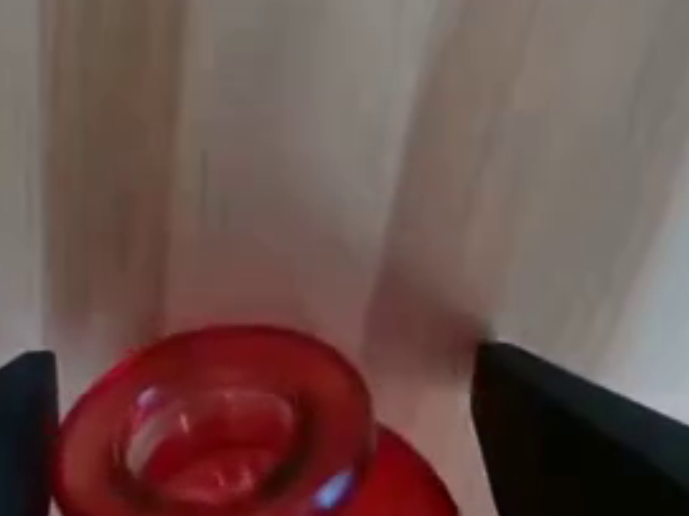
From where this photo was taken, how far away is pixel 102,326? A rough figure will do. Spell it out.
Answer:
eleven centimetres
What distance is pixel 324,36 from the camera at? A rough figure will do. Spell it out.
Answer:
nine centimetres
How far is pixel 621,158 from me, looking through this camera? A rough figure will do. Spell it out.
Answer:
eleven centimetres
So is pixel 181,270 further from the camera than 5 centimetres, would you say? Return a boolean.
Answer:
true
